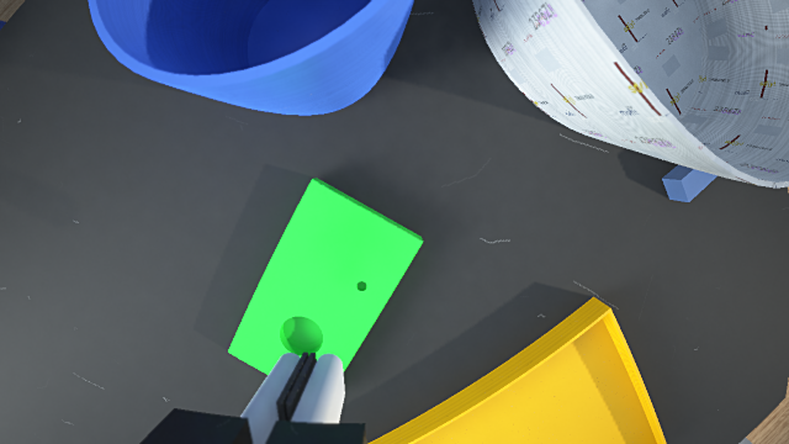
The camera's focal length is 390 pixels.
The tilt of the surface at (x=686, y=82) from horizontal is 0 deg.
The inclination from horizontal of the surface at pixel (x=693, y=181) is 0 deg.
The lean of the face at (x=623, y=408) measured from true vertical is 90 deg.
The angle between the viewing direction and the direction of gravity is 9 deg.
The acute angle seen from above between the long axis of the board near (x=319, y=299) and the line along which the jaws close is 59 deg.
